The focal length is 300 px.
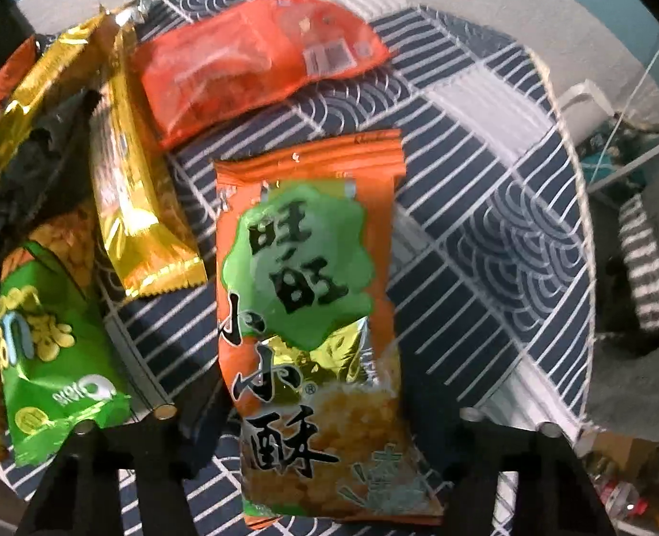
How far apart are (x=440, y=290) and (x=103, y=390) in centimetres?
14.5

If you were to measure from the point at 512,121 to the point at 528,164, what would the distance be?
0.034 meters

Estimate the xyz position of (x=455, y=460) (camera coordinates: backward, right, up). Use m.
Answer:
(-0.060, 0.033, -0.049)

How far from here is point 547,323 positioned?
0.404 ft

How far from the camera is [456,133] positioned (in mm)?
151

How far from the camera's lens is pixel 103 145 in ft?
0.345

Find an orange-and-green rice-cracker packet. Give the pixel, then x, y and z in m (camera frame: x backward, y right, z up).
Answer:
(310, 278), at (-0.094, -0.006, -0.003)

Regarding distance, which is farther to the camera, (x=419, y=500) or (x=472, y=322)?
(x=472, y=322)

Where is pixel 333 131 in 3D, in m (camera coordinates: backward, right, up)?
(-0.151, 0.002, 0.075)

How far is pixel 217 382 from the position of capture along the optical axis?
0.289ft

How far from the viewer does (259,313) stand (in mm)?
92

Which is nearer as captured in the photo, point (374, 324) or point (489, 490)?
point (489, 490)

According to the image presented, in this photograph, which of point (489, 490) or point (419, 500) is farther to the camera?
point (419, 500)

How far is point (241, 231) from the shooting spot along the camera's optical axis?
10.2 cm

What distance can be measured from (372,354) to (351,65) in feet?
0.523

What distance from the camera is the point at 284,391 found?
0.276ft

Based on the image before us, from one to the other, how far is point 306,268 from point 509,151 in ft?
0.481

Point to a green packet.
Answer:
(47, 354)

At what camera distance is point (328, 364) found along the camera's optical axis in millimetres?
87
